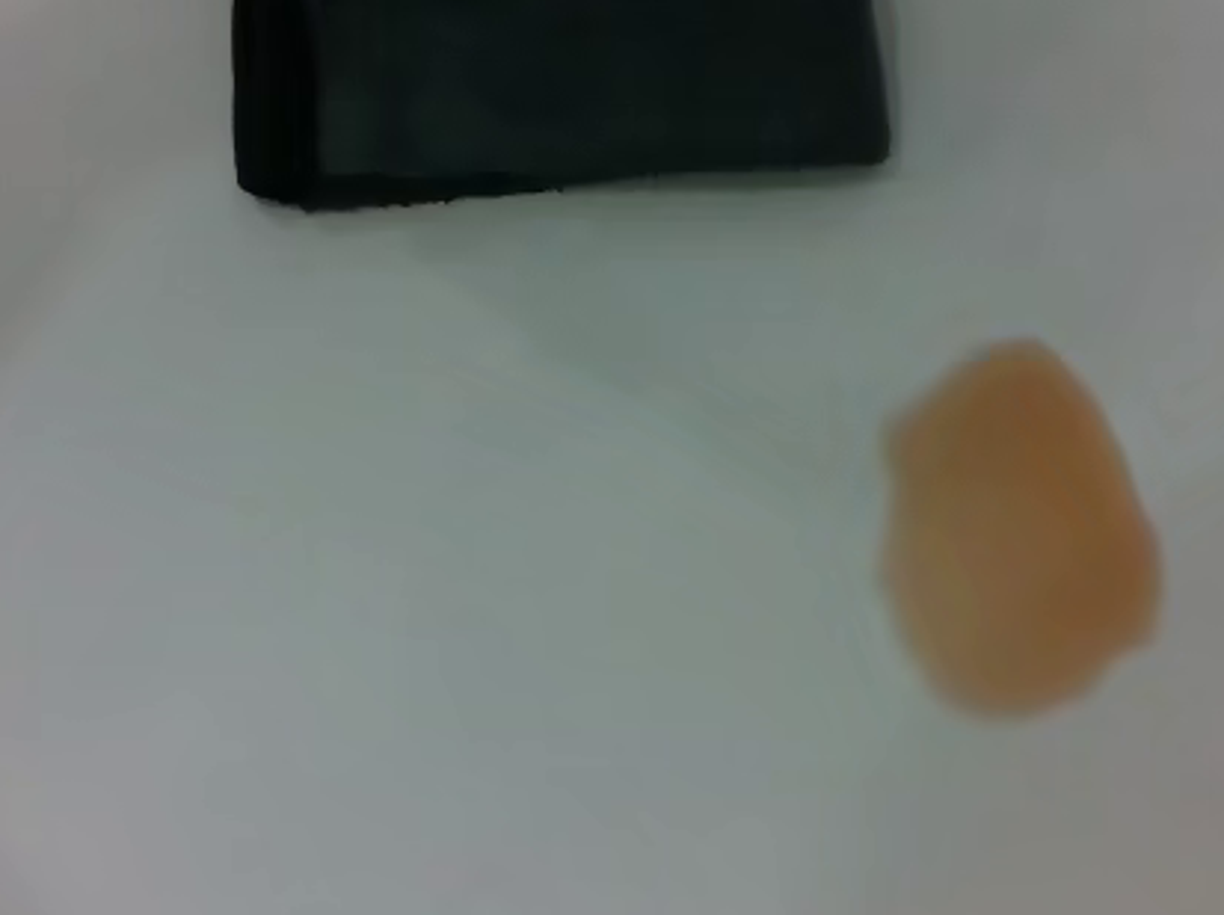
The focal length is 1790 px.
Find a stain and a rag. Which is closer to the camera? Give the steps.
Stain: pixel (1018, 528), depth ≈ 25.2 cm
Rag: pixel (549, 4), depth ≈ 28.5 cm
Comparison: 25.2 < 28.5
Answer: stain
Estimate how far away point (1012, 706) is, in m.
0.242
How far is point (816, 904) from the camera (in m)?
0.234
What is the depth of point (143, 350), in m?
0.281
